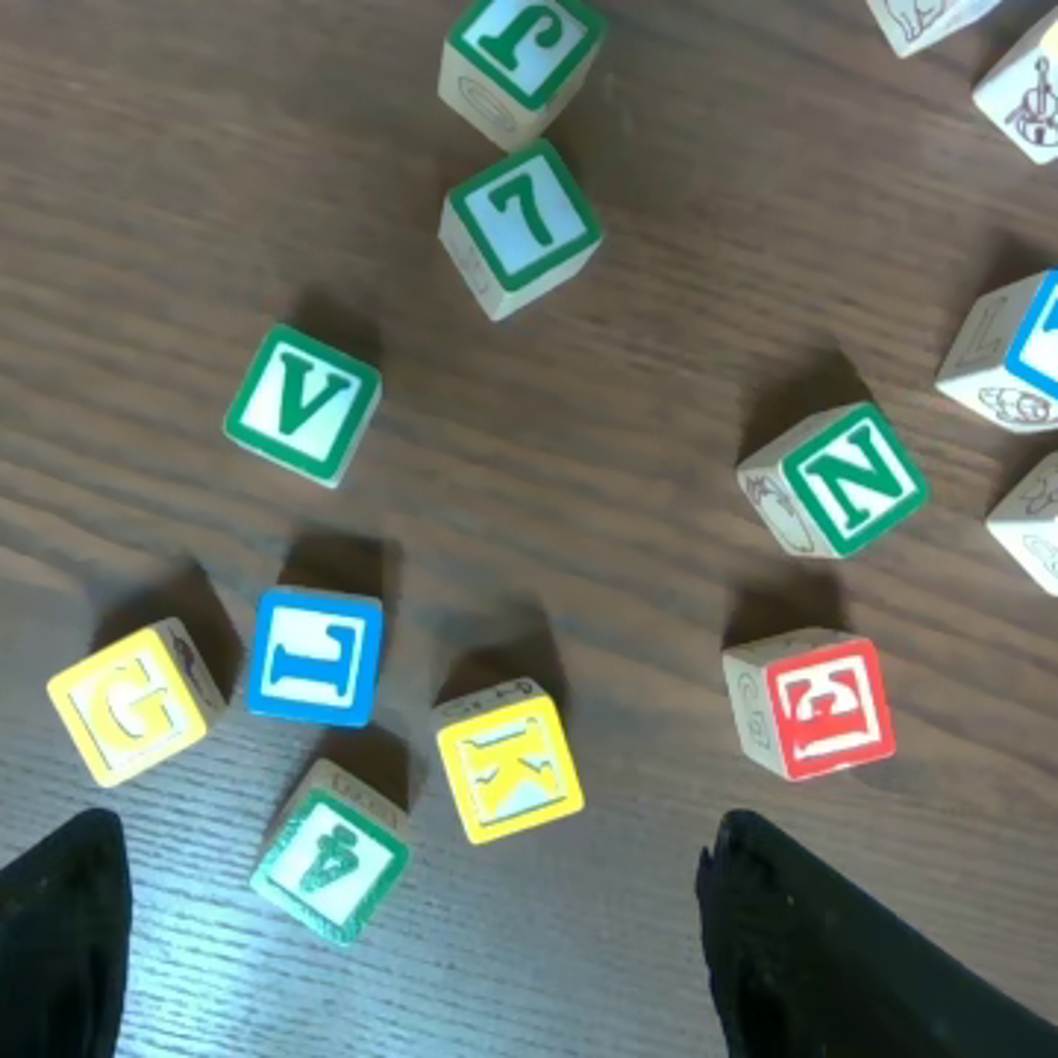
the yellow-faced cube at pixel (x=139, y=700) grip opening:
0.035 m
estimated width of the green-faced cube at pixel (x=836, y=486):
0.038 m
